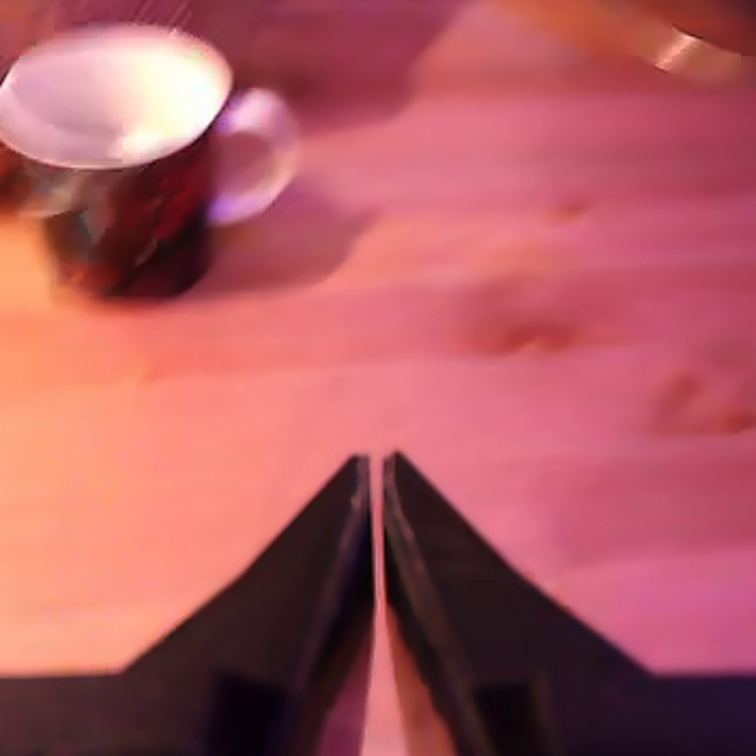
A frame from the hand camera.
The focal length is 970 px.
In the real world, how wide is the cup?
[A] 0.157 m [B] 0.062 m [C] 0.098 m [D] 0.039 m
C
